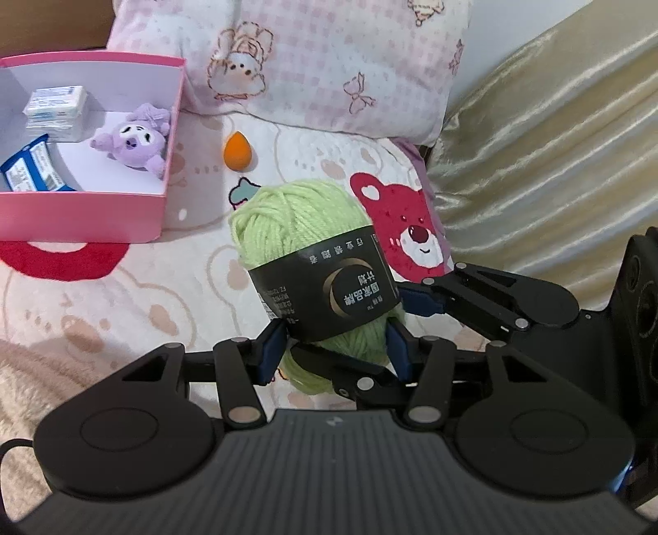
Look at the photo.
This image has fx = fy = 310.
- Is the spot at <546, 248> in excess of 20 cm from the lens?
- yes
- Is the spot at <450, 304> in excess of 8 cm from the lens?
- yes
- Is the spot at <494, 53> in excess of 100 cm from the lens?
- no
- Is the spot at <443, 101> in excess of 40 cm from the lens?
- yes
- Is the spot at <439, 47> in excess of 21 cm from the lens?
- yes
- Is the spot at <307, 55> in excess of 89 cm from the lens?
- no
